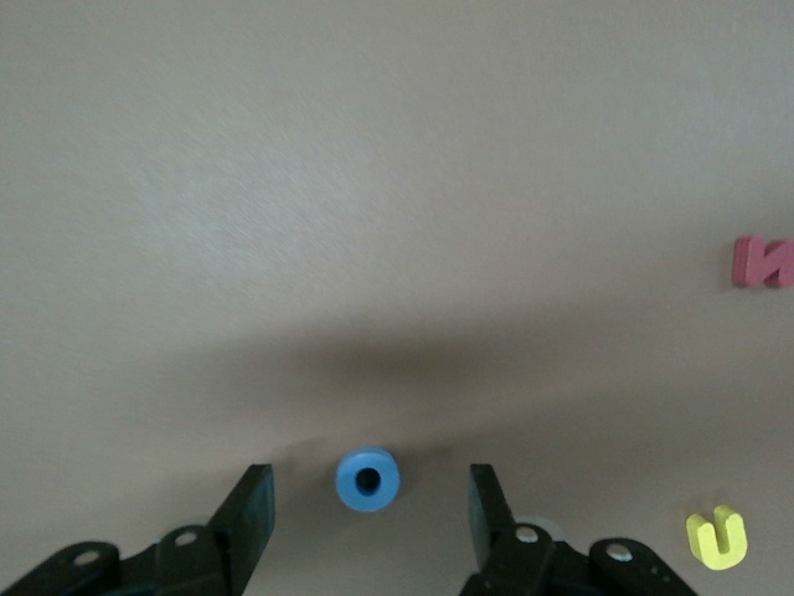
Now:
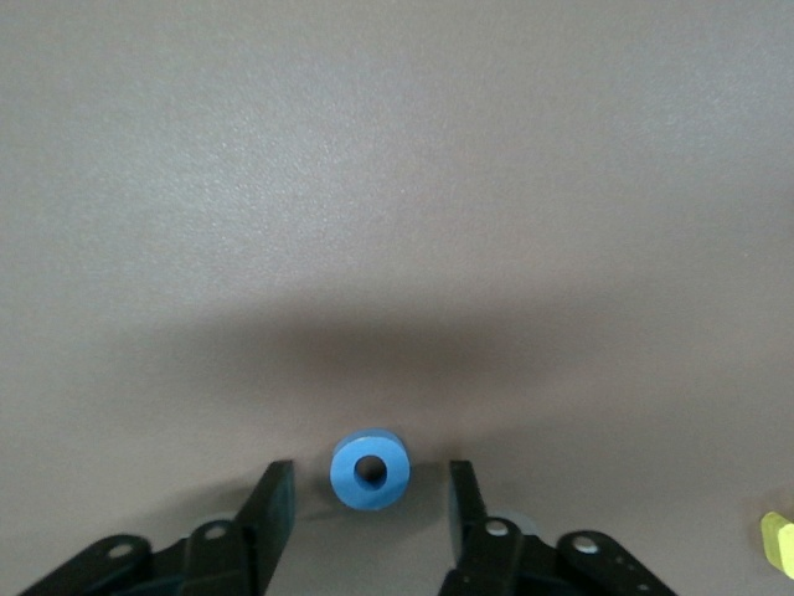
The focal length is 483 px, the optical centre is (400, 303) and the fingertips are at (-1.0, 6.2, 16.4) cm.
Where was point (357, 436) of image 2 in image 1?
[357, 452]
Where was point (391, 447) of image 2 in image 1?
[384, 461]
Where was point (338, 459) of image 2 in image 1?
[342, 470]
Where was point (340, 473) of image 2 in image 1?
[343, 481]
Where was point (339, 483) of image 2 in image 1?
[342, 489]
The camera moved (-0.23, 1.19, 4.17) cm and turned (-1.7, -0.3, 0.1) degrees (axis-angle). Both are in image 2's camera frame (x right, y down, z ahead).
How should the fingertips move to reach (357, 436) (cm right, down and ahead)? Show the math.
In image 1: (357, 452)
Lens distortion: small
Without the rotation = (357, 452) rotated by (1.7, 0.3, -0.1) degrees = (360, 436)
Disparity in x = 360 - 357 = 3 px, too small to triangulate
Estimated depth ≈ 15.4 cm
Right of the camera = (x - centre x) * depth / focal length = (357 - 400) * 15.4 / 483 = -1.4 cm
Down from the camera = (y - centre y) * depth / focal length = (436 - 303) * 15.4 / 483 = 4.2 cm
From the fingertips = (right, down, depth) - fingertips = (-1.4, 4.2, 15.4) - (-1.0, 6.2, 16.4) = (-0.4, -2.0, -1.0) cm
Between the fingers? no
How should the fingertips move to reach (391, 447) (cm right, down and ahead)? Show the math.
In image 1: (384, 461)
Lens distortion: small
Without the rotation = (384, 461) rotated by (1.7, 0.3, -0.1) degrees = (387, 445)
Disparity in x = 387 - 391 = -4 px, too small to triangulate
Estimated depth ≈ 15.2 cm
Right of the camera = (x - centre x) * depth / focal length = (391 - 400) * 15.2 / 483 = -0.3 cm
Down from the camera = (y - centre y) * depth / focal length = (447 - 303) * 15.2 / 483 = 4.5 cm
From the fingertips = (right, down, depth) - fingertips = (-0.3, 4.5, 15.2) - (-1.0, 6.2, 16.4) = (0.7, -1.7, -1.2) cm
Between the fingers? maybe
